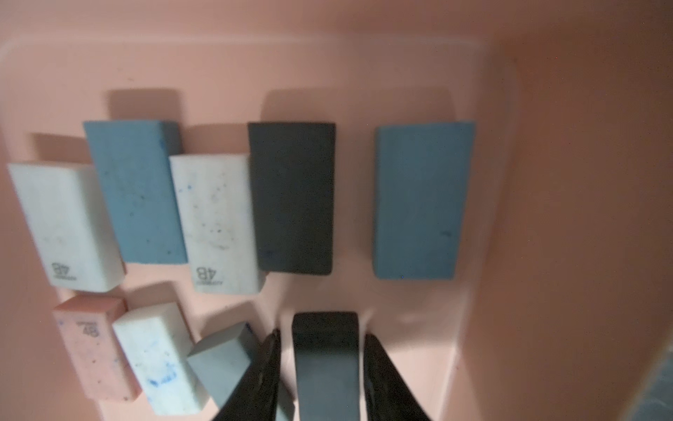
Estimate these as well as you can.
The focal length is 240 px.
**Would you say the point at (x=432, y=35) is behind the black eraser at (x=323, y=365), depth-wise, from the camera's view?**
No

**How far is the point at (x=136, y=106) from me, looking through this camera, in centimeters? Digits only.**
7.6

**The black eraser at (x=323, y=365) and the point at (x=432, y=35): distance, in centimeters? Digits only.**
10.3

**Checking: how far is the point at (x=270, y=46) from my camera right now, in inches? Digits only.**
2.6

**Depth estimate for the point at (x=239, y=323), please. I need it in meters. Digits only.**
0.097

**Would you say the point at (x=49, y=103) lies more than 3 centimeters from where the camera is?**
Yes

